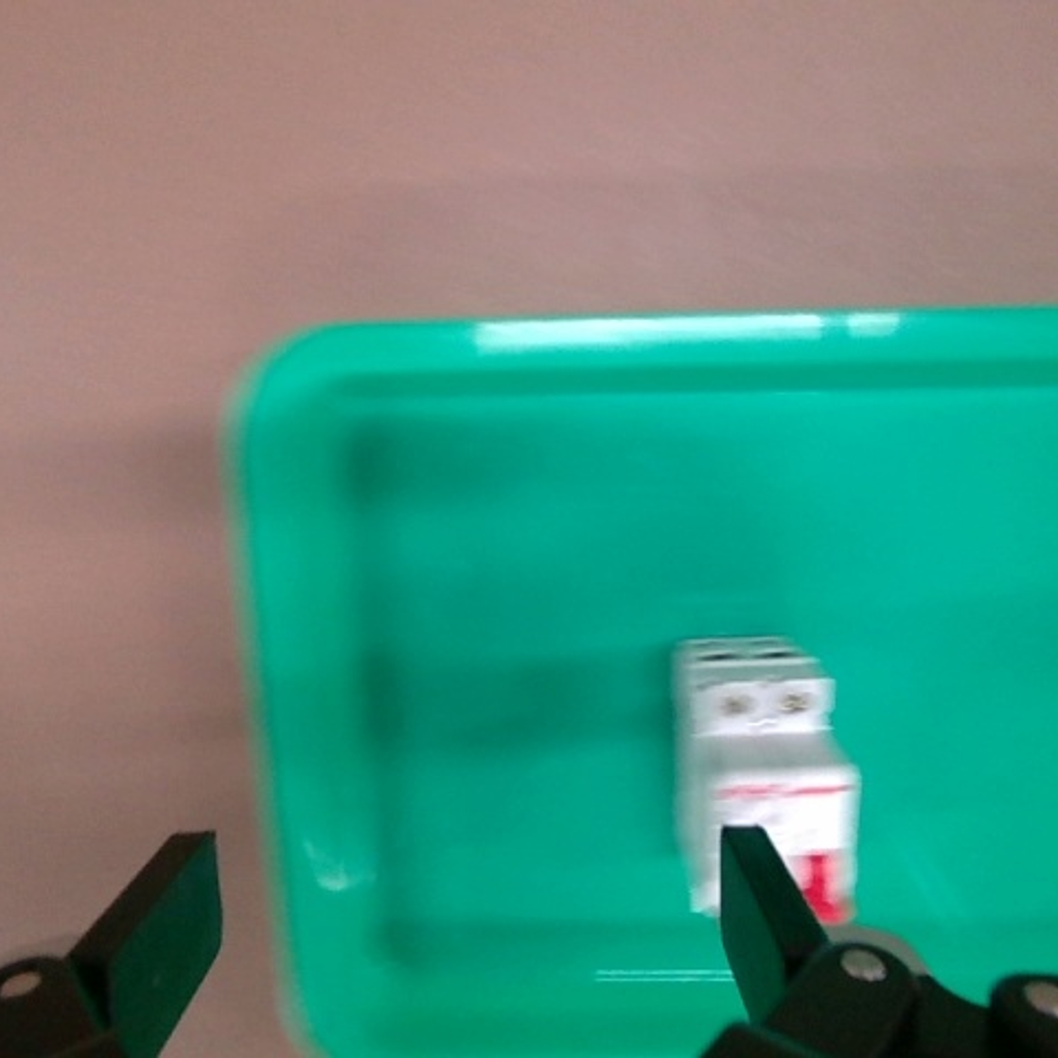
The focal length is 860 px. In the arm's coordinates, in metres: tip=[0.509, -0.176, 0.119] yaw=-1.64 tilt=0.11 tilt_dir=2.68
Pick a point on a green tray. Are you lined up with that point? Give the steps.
Green tray: pixel (968, 501)
Going straight down, the gripper lands at: (504, 628)
Error right in the image ≈ 0.149 m
Error up in the image ≈ 0.043 m
Image right, in the arm's axes = (cos(yaw), sin(yaw)) = (cos(-1.64), sin(-1.64)) = (-0.069, -0.998)
Image up, in the arm's axes = (-sin(yaw), cos(yaw)) = (0.998, -0.069)
Move = error right * image right + error up * image up = 0.149 * (-0.069, -0.998) + 0.043 * (0.998, -0.069) = (0.033, -0.152) m
Target = tip + move = (0.509, -0.176) + (0.033, -0.152) = (0.542, -0.328) m
Distance to move = sqrt(0.033^2 + (-0.152)^2) = 0.156 m
Lined up (within 0.02 m)? 0.156 >= 0.02, so no
